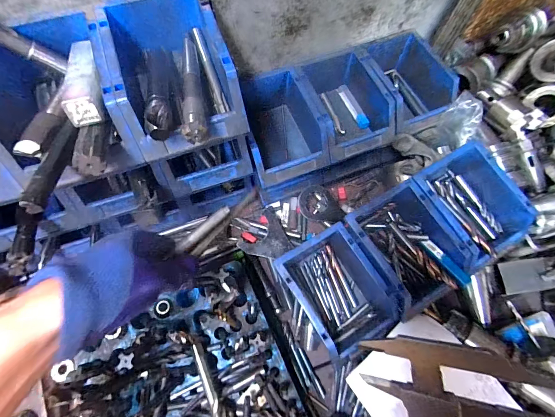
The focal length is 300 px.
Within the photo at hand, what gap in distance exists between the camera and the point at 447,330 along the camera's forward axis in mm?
388

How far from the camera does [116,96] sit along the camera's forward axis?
252mm

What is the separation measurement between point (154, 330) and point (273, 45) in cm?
41.1

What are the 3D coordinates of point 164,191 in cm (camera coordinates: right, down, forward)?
(-14.0, -2.1, 37.1)

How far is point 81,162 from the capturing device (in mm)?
234

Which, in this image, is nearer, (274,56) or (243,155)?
(243,155)

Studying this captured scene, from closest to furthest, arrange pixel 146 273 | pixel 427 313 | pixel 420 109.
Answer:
pixel 146 273
pixel 427 313
pixel 420 109

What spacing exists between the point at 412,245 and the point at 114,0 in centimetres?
43.3

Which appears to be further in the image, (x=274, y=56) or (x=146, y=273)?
(x=274, y=56)

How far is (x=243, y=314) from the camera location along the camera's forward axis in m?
0.394

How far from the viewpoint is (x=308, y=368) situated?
0.414 m

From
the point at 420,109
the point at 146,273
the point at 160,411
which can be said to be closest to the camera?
the point at 146,273

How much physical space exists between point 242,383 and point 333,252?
0.209 m

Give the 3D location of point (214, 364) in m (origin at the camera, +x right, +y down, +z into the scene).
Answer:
(-0.079, 0.196, 0.374)

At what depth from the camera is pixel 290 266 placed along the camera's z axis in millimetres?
431

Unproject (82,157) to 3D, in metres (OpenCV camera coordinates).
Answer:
(-0.153, -0.040, 0.234)

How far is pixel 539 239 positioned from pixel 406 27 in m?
0.377

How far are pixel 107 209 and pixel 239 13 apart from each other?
0.922 ft

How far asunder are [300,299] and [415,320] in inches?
6.44

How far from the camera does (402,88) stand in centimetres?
49.8

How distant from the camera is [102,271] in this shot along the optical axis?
0.210 meters

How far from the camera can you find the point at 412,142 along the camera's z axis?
447 mm

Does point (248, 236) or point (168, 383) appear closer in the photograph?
point (168, 383)
